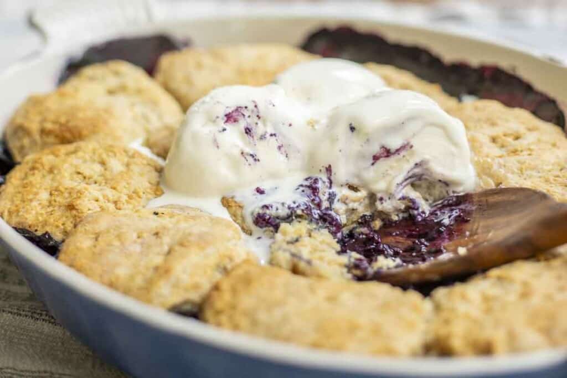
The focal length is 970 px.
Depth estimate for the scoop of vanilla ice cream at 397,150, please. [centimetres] About 36.5 centimetres from the camera.
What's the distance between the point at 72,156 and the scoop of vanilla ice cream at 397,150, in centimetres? That's roughly 12.8 centimetres.
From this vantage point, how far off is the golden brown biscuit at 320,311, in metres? Somewhere near 0.294 metres.
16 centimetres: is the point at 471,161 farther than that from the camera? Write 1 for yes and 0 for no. 1
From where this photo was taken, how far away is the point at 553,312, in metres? 0.292 metres from the camera.
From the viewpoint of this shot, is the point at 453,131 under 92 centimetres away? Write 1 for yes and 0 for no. 1
